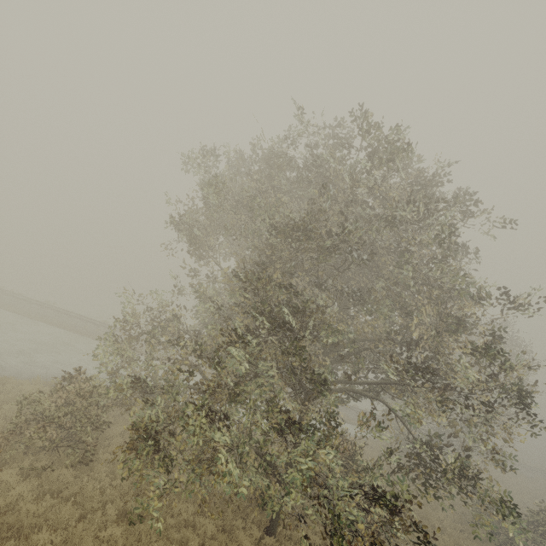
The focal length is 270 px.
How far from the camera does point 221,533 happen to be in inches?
351

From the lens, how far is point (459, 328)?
8562 millimetres

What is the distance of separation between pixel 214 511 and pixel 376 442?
756 inches

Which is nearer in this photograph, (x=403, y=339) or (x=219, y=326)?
(x=219, y=326)

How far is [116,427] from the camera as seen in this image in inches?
511

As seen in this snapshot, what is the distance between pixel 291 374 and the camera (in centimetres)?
853

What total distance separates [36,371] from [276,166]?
739 inches

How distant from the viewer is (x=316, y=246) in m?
8.41

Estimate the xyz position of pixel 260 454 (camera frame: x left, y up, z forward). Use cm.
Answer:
(45, -664, 999)

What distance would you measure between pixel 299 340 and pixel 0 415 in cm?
1306

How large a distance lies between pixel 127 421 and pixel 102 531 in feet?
22.6

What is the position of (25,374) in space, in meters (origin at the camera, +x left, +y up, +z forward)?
(14.35, -5.85, 15.80)

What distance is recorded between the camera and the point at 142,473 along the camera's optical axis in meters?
7.59

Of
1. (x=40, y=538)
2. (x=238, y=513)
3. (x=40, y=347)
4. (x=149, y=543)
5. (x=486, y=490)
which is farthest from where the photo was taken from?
(x=40, y=347)

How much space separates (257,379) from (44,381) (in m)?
12.9

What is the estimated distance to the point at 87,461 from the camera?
9.82m

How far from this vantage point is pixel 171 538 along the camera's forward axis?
8.66 m

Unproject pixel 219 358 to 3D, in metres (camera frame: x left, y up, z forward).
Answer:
(1.48, -2.38, 7.56)

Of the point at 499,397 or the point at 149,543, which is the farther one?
the point at 149,543

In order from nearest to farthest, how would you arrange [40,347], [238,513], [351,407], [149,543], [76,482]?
1. [149,543]
2. [76,482]
3. [238,513]
4. [40,347]
5. [351,407]

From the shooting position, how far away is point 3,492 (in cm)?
805

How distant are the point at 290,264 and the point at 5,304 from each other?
3242 centimetres

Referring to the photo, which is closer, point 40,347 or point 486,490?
point 486,490
